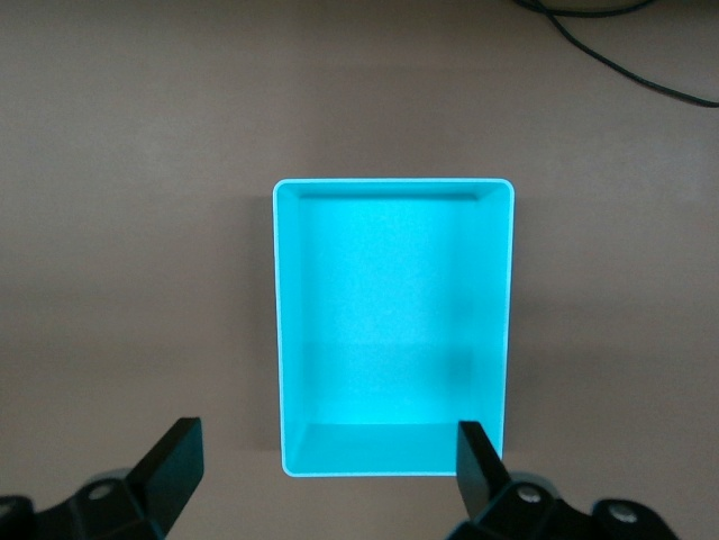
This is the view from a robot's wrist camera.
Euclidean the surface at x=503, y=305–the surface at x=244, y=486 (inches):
16.1
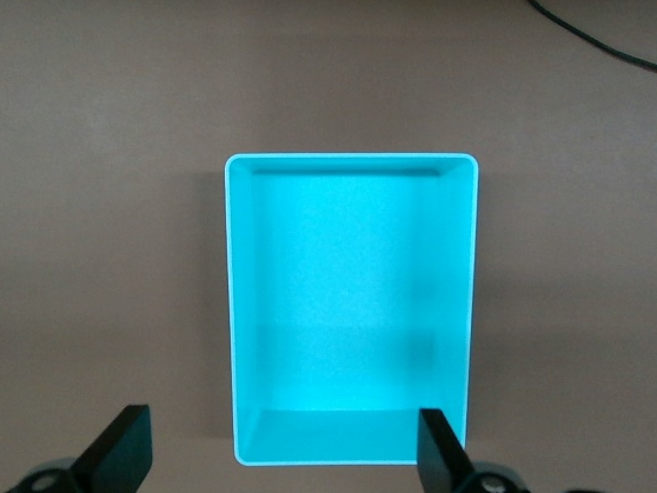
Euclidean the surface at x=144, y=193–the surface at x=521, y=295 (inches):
17.9
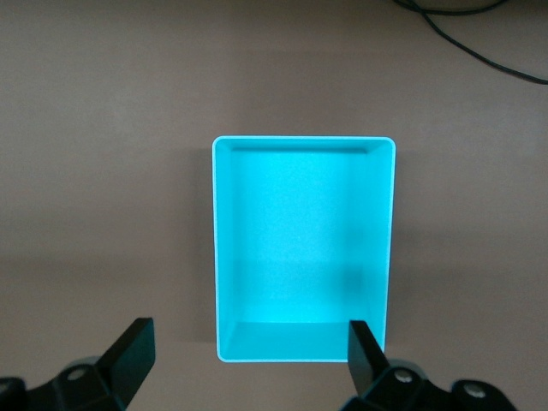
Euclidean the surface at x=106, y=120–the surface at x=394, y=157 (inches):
17.1
